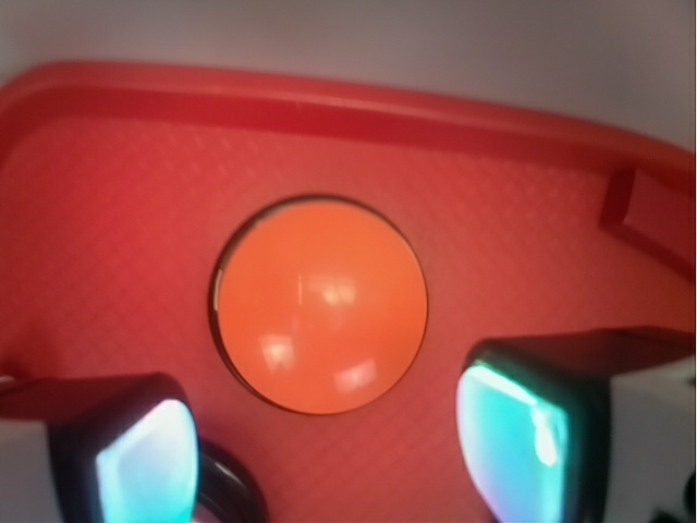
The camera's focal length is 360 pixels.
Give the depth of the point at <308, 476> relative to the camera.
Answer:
roughly 15.0 centimetres
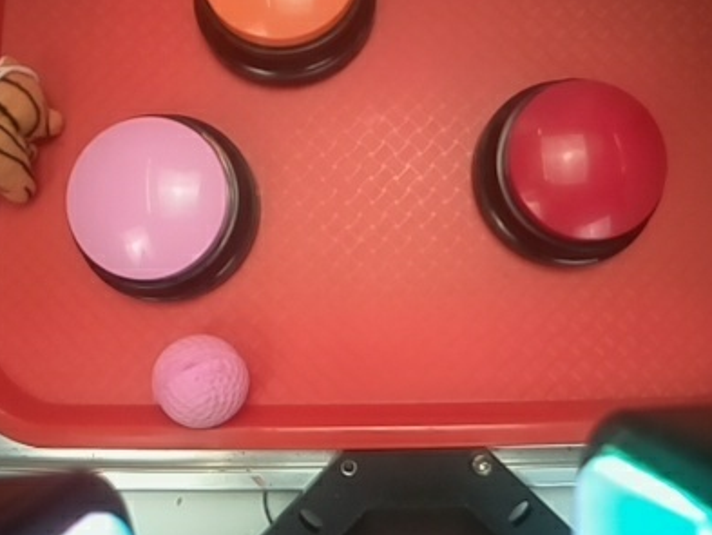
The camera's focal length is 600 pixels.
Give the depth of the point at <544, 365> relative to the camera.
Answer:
roughly 28.0 centimetres
